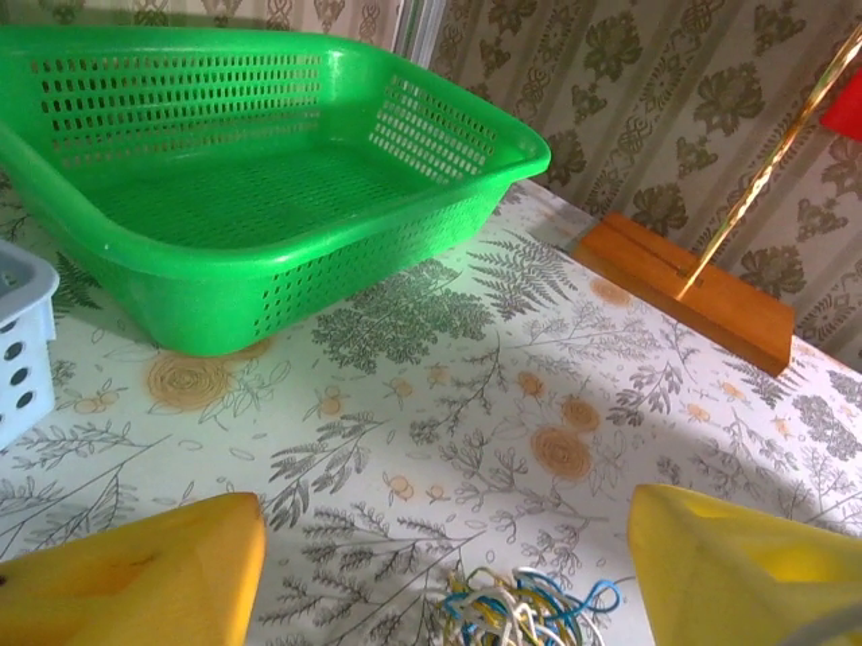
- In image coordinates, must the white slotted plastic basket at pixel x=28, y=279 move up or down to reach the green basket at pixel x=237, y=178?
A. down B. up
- B. up
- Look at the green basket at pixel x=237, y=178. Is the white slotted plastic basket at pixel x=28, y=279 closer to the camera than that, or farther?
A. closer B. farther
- A. closer
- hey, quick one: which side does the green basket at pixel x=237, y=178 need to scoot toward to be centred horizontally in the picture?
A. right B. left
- A. right
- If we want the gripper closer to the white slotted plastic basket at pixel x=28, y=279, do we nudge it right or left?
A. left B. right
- A. left
